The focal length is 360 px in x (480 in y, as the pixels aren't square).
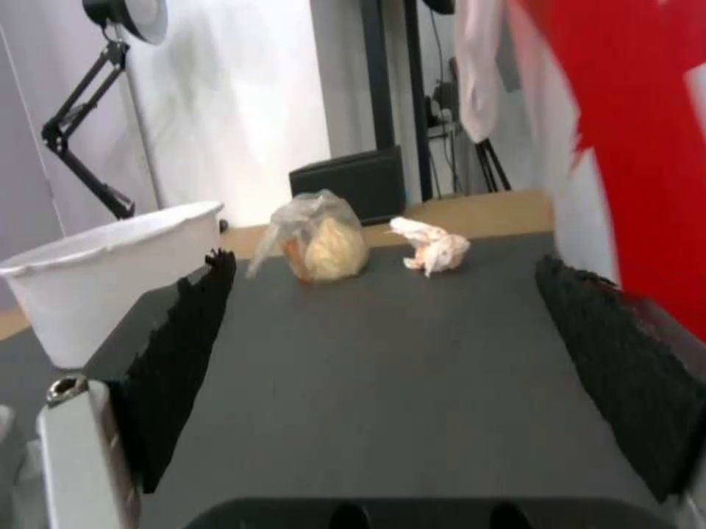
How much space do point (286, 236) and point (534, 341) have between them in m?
0.31

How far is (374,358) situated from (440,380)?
2.00 inches

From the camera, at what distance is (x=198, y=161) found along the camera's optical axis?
961 mm

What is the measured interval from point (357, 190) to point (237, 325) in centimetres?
35.4

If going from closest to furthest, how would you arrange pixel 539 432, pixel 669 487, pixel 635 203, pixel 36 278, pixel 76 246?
pixel 669 487 < pixel 635 203 < pixel 539 432 < pixel 36 278 < pixel 76 246

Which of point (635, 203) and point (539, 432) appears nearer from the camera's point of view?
point (635, 203)

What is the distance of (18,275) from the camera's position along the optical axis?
334 millimetres

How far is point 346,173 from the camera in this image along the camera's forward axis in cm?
65.4

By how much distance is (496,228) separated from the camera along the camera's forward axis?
1.601 ft

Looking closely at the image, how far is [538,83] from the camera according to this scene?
0.21 metres

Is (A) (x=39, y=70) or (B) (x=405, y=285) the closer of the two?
(B) (x=405, y=285)

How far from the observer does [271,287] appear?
445 millimetres

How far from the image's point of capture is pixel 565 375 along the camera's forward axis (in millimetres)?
215

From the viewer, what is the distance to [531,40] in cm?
20.5

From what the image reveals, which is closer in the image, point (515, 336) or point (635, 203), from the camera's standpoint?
point (635, 203)

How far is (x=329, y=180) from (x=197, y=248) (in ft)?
1.01

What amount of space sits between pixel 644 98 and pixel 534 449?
0.415 ft

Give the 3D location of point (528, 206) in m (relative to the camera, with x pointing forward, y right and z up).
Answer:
(0.548, 0.266, 0.068)

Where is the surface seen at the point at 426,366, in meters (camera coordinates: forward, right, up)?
(0.245, 0.049, -0.052)

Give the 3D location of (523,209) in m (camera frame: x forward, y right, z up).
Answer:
(0.538, 0.255, 0.062)

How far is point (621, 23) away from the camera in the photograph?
0.14 metres

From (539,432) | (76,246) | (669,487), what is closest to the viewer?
(669,487)

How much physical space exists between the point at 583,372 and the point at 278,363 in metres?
0.22
